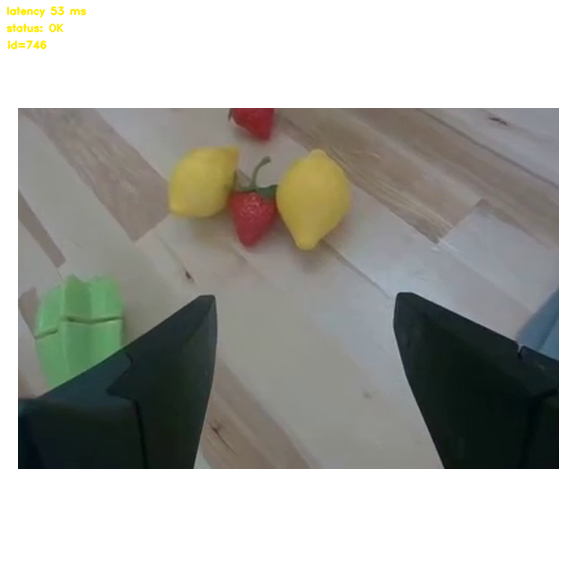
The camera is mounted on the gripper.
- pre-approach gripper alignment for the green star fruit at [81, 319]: left by 4.4 inches; down by 2.7 inches
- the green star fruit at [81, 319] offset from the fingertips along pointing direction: 4.1 inches
